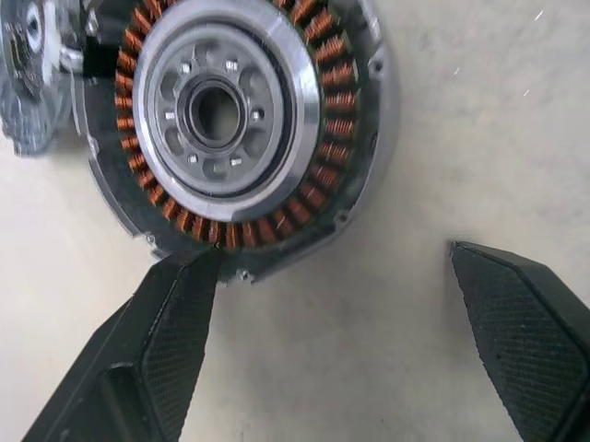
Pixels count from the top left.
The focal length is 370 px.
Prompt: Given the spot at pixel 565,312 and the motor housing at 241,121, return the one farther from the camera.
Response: motor housing at 241,121

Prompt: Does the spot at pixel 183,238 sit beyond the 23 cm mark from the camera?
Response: No

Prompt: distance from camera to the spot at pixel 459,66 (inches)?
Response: 3.4

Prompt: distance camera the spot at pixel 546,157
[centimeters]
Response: 8.6

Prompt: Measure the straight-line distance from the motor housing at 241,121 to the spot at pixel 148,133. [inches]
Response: 1.2

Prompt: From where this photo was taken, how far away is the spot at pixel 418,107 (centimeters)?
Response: 9.2

